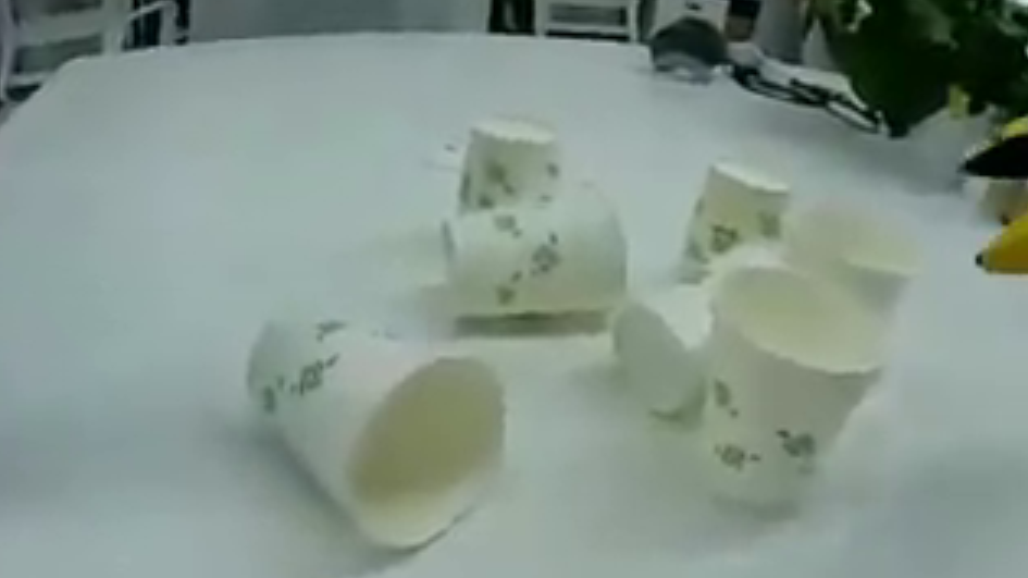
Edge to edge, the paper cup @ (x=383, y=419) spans 6.0 cm.
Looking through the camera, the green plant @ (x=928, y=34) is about 65.3 cm away.
